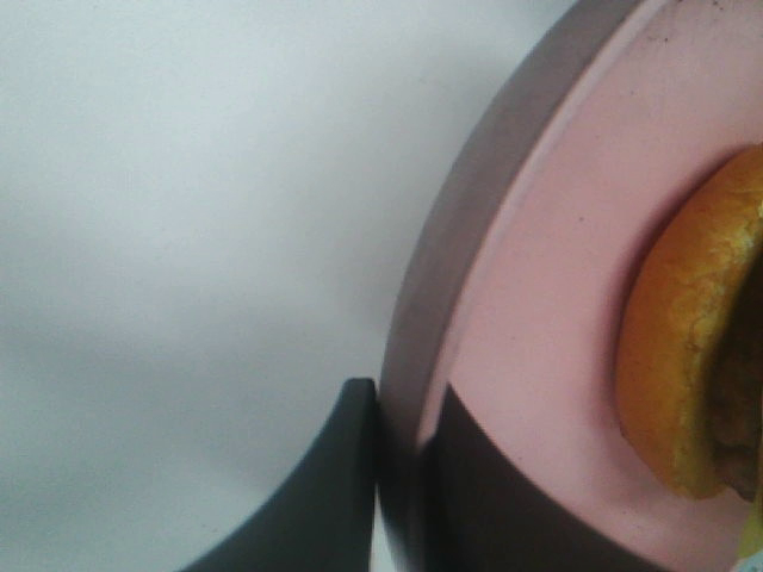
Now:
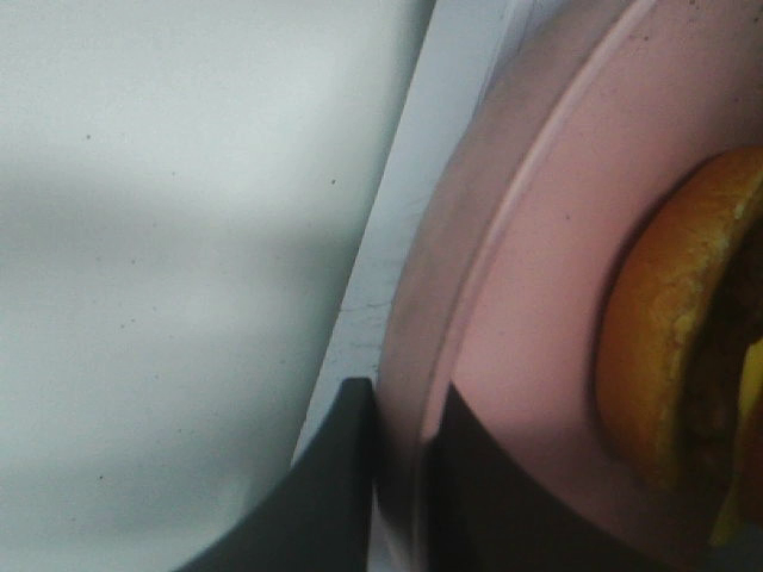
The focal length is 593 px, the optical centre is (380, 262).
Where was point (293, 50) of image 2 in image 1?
hidden
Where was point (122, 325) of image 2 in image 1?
hidden
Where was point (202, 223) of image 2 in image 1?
hidden
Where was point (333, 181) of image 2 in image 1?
hidden
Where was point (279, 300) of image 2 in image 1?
hidden
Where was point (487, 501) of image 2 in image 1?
on the gripper
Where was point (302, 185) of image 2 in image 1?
hidden
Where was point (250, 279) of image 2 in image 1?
hidden
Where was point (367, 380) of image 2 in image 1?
on the gripper
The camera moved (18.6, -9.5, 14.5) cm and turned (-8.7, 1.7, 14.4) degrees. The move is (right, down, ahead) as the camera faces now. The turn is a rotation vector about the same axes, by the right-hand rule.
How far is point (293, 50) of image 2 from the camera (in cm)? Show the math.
In image 1: hidden, so can't triangulate
Depth by eye ≈ 17.5 cm
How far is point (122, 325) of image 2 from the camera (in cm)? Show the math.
In image 1: hidden, so can't triangulate
Depth by eye ≈ 16.9 cm
